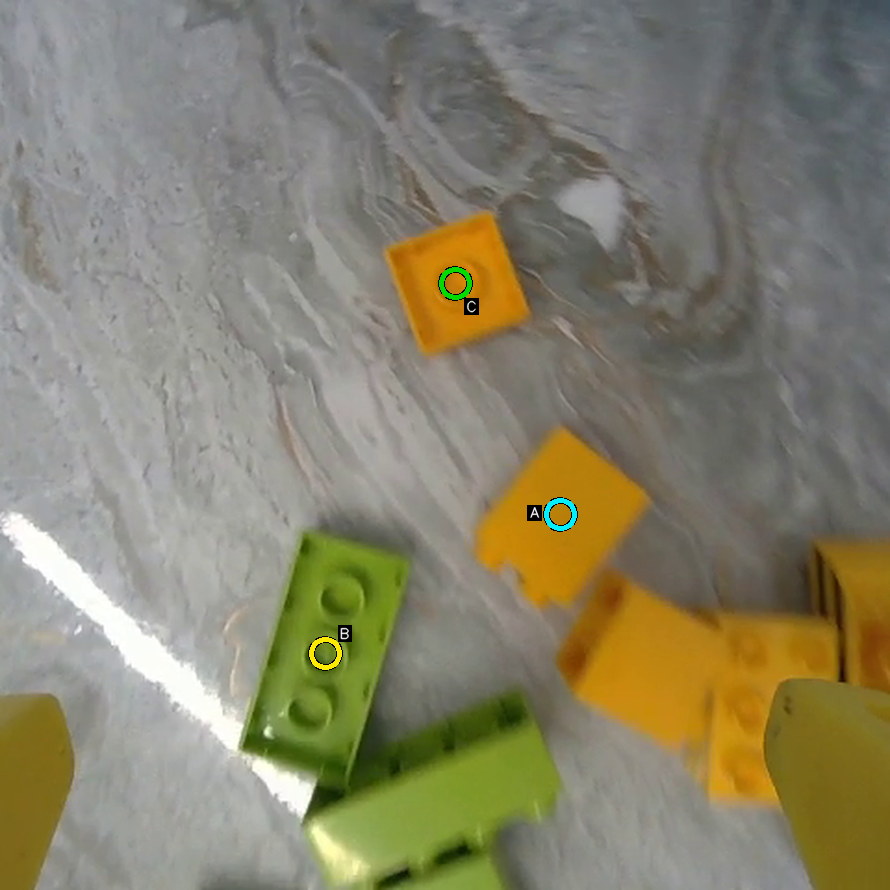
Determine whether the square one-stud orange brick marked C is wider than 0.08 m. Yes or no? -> No.
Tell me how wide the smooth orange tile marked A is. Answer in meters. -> I'd say 0.033 m.
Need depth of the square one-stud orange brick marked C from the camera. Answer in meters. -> It's about 0.202 m away.
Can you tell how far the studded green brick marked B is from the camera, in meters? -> Its depth is about 0.201 m.
